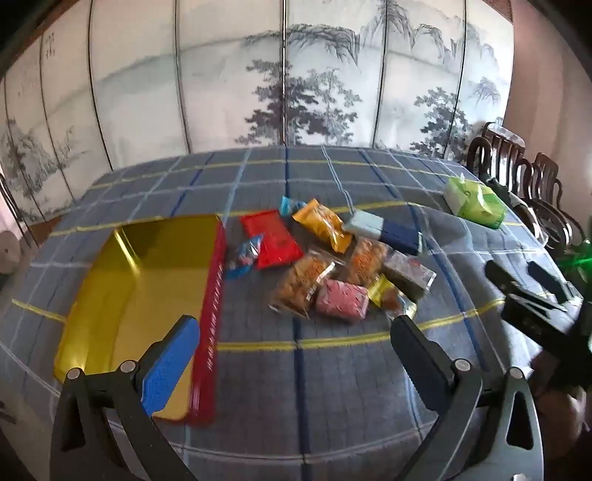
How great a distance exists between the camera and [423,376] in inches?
2.55

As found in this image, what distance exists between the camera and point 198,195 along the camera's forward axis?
1.203 ft

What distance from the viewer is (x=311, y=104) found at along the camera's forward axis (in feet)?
2.867

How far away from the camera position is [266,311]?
0.663ft

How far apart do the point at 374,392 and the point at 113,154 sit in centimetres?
141.0

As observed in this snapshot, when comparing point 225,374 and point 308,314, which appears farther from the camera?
point 308,314

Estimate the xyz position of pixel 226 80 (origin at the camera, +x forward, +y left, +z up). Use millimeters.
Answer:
(756, 300, 745)

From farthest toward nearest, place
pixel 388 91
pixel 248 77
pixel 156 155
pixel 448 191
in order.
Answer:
pixel 156 155 → pixel 388 91 → pixel 248 77 → pixel 448 191

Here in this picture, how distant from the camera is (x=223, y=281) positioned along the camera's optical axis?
228 mm

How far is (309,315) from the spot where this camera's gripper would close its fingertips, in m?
0.074

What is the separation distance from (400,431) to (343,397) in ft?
0.184

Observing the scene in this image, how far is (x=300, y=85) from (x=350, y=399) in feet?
3.492

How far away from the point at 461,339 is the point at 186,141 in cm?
122.3

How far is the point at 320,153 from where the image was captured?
0.525 metres

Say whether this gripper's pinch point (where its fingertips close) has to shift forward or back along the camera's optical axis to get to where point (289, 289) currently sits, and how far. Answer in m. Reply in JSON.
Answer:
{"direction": "forward", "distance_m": 0.067}

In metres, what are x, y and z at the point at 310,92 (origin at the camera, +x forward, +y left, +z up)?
(0.830, -0.067, 0.705)

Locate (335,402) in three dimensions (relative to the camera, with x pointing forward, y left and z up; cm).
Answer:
(14.1, -3.0, -11.2)

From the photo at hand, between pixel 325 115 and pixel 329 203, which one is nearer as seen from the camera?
pixel 329 203

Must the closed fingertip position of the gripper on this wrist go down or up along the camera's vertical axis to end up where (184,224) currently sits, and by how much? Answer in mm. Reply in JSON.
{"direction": "up", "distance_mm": 65}

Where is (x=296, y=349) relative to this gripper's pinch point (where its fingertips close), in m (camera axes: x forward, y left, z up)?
(0.045, -0.001, -0.046)

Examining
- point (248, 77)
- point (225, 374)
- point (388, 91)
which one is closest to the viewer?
point (225, 374)

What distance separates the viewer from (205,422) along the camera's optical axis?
12.4cm

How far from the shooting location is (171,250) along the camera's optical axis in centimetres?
23.9

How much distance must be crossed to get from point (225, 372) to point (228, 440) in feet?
0.190

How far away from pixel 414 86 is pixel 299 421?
4.331ft

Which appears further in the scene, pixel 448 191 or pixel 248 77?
pixel 248 77

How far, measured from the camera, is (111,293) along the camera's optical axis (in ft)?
0.612
